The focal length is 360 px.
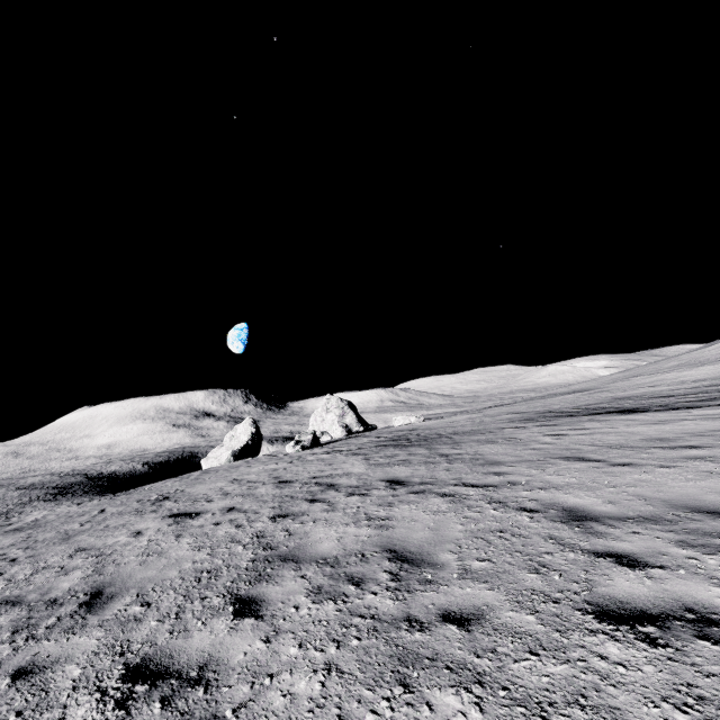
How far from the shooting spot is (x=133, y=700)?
2871 millimetres

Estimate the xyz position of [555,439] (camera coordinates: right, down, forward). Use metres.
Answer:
(5.93, 2.41, 10.94)

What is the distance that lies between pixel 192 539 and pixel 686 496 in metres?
8.09

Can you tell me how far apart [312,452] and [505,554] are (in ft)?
58.0

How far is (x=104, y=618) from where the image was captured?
4.22 m

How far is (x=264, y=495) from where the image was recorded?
9.69 meters

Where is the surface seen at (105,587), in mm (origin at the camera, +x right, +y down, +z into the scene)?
(-3639, 3253, 5141)

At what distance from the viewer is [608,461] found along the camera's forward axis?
7582 mm

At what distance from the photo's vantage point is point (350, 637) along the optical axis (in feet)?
10.6

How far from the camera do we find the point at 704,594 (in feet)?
10.2

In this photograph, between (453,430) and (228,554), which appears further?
(453,430)

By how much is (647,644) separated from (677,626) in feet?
1.20

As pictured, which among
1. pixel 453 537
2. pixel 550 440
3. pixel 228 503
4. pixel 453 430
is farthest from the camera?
pixel 453 430

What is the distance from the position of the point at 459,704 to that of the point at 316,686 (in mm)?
1061

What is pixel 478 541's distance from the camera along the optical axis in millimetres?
4730

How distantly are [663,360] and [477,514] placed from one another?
48.8 metres

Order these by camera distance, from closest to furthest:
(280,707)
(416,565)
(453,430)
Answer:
(280,707)
(416,565)
(453,430)

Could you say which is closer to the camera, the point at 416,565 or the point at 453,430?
the point at 416,565

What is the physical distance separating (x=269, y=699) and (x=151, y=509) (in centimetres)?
1047

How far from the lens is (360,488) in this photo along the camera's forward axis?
28.1ft

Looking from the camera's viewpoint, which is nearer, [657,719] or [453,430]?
[657,719]

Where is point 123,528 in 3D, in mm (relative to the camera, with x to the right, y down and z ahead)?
(-5859, 4161, 8906)

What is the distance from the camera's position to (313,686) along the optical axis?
274 centimetres
